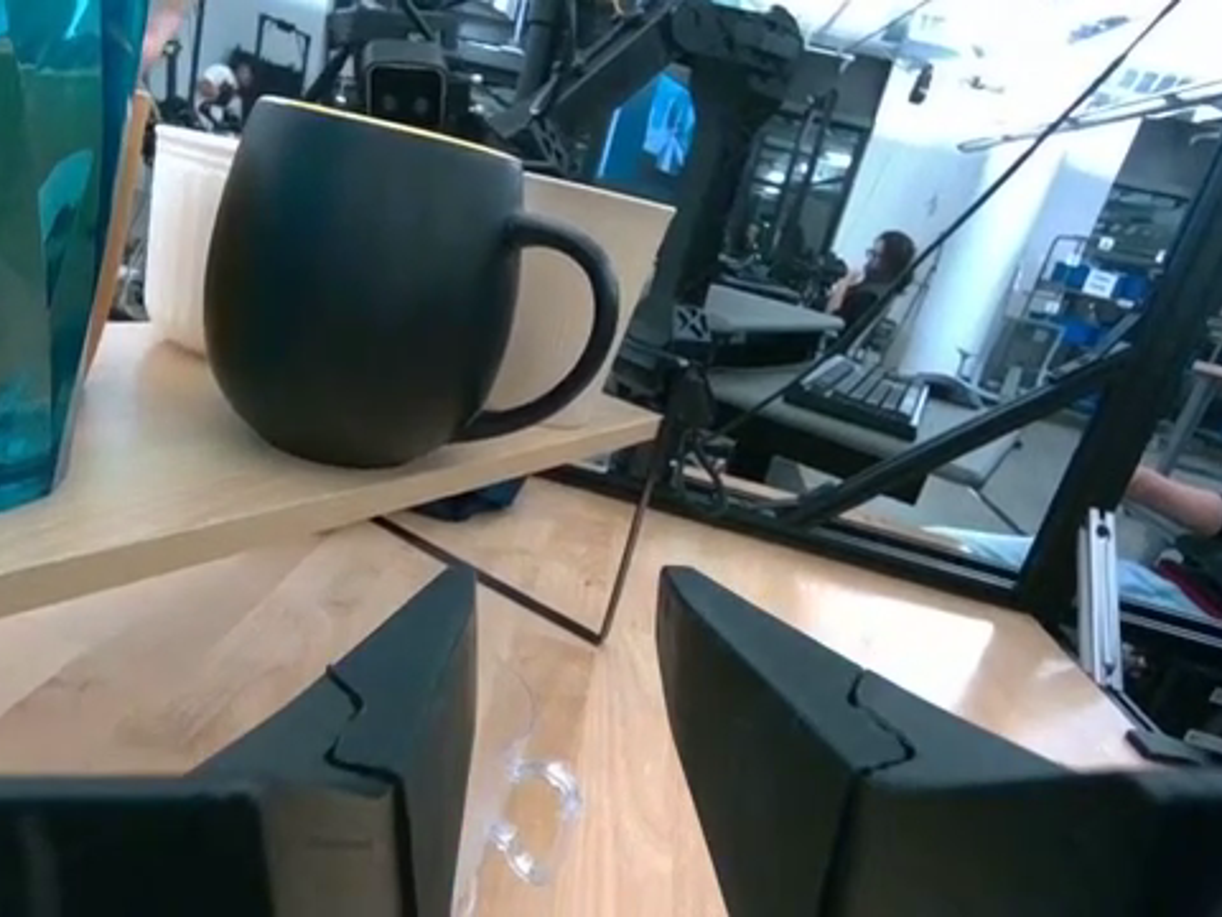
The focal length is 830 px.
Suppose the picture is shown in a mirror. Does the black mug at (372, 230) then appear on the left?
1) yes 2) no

2

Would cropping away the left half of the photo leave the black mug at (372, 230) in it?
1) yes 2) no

2

